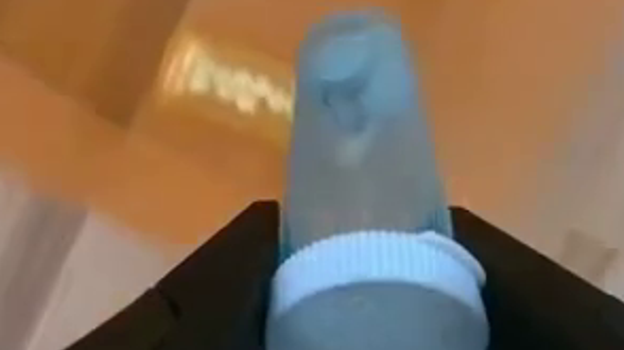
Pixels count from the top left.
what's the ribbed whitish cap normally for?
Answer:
sealing a container
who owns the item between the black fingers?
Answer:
can't tell from the photo
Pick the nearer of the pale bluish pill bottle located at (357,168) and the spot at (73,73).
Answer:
the pale bluish pill bottle located at (357,168)
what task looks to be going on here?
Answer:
The gripper seems to be holding and moving a capped, translucent bottle.
